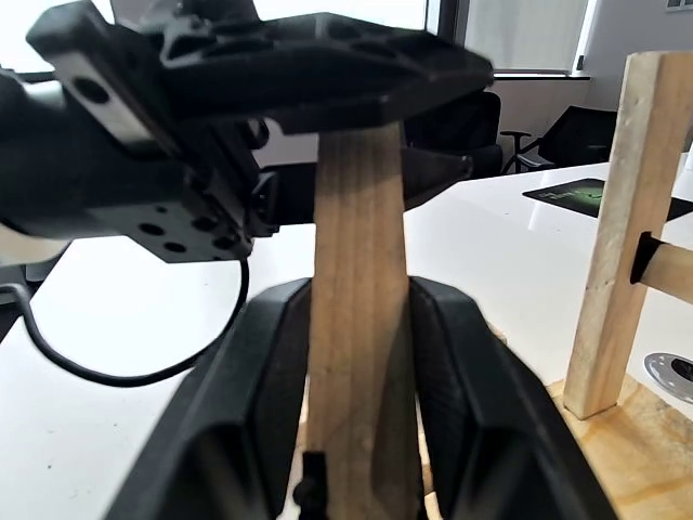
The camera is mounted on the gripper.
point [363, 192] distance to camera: 11 cm.
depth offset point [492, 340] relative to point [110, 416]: -18 cm.
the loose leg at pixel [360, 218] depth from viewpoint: 10 cm.
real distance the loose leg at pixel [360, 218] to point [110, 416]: 27 cm.
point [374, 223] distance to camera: 10 cm.
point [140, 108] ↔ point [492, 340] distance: 10 cm.
